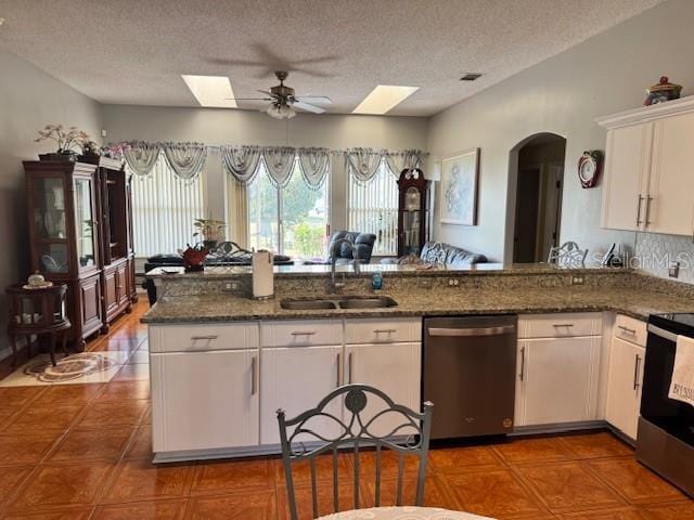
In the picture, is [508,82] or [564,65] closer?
[564,65]

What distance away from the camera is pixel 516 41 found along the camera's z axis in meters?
4.12

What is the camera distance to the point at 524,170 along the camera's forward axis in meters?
7.17

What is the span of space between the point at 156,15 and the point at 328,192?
4.46 m

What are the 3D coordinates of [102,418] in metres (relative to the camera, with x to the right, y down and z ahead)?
(-1.68, 1.09, 3.32)

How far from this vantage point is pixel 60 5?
3.44m

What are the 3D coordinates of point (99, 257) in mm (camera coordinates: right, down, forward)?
(-2682, -29, 5238)

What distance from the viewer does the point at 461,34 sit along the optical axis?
392 centimetres

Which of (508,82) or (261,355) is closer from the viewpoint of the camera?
(261,355)

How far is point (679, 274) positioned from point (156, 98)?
6293 mm

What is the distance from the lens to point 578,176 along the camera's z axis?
167 inches

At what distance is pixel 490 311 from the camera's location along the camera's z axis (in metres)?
2.88

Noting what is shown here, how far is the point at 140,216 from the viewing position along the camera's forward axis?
24.3ft

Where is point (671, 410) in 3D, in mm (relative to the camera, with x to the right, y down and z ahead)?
(1728, 799, 2574)

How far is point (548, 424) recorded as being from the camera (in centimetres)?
309

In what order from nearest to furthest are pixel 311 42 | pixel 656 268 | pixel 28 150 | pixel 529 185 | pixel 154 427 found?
pixel 154 427 → pixel 656 268 → pixel 311 42 → pixel 28 150 → pixel 529 185

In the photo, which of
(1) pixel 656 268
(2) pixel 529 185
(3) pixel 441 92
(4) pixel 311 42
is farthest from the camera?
(2) pixel 529 185

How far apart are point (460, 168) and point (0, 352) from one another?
5.62m

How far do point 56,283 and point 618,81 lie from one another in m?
5.17

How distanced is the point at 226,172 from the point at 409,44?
13.4 ft

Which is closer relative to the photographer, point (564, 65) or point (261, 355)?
point (261, 355)

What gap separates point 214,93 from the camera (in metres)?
6.70

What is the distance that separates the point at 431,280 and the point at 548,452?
130 cm
